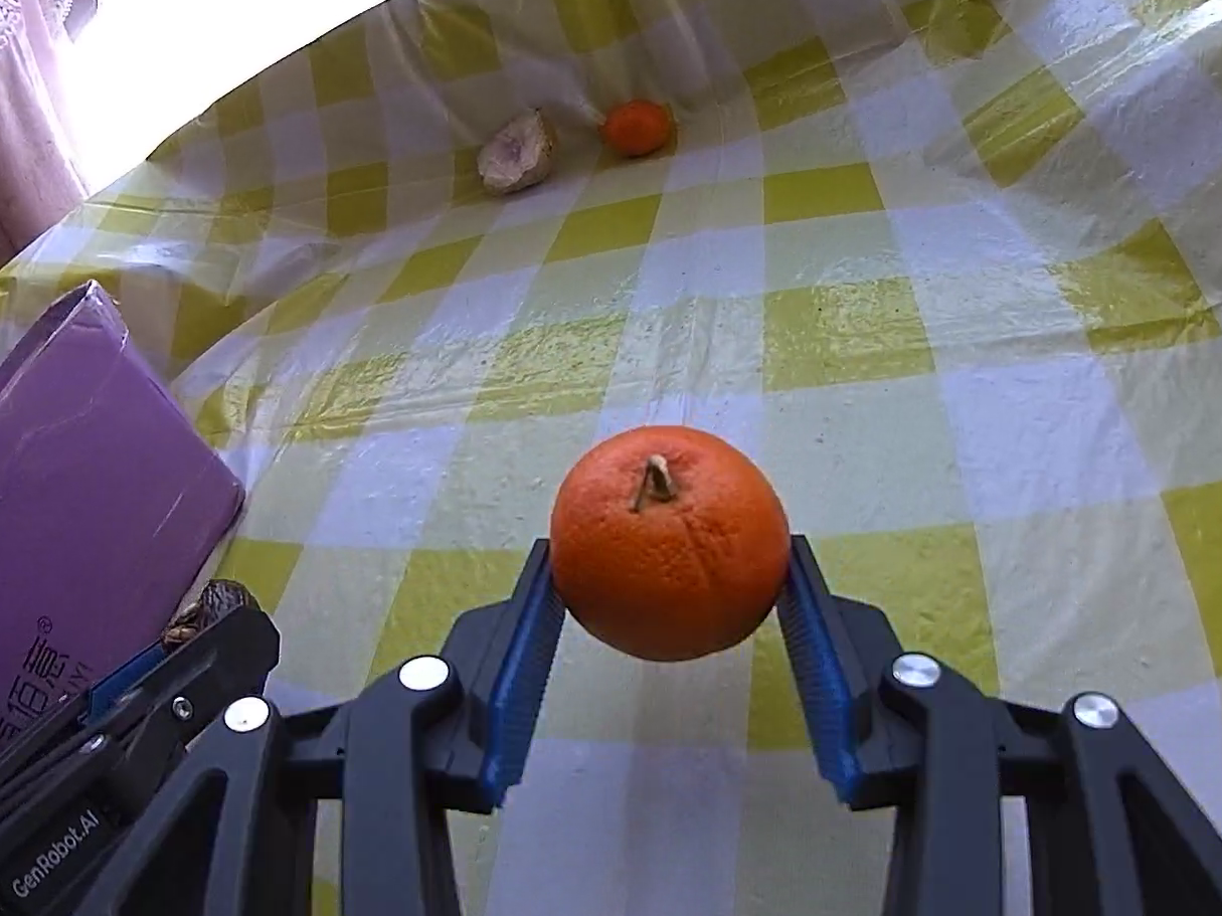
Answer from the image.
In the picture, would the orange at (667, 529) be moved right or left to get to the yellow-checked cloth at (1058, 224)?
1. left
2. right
2.
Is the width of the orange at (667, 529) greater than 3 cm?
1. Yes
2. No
1.
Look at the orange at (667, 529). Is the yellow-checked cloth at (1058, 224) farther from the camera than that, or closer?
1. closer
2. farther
2.
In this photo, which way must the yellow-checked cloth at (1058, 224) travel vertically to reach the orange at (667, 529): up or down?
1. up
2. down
2.
